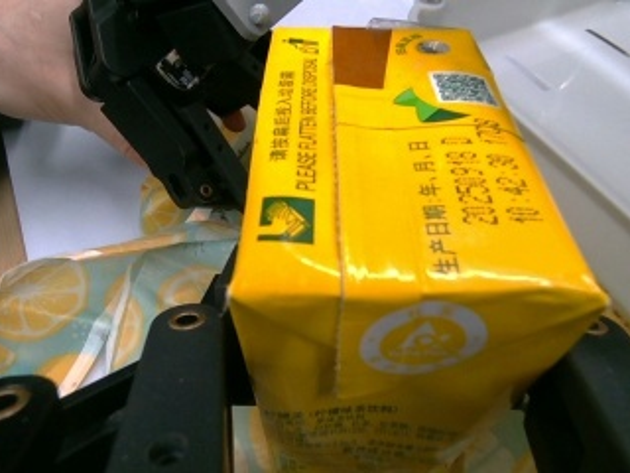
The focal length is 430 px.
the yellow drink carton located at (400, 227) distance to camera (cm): 5.9
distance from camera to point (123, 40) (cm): 14.1
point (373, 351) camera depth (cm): 6.2
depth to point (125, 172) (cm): 26.0
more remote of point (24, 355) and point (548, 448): point (24, 355)
